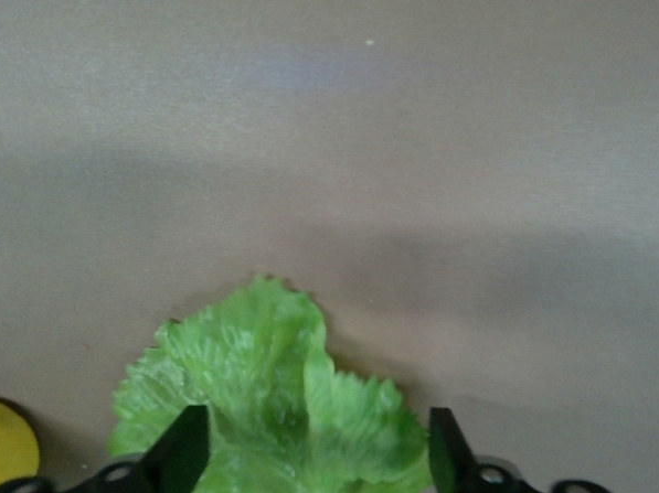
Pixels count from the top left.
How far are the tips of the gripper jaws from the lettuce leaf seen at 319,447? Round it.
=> approx. 2 centimetres
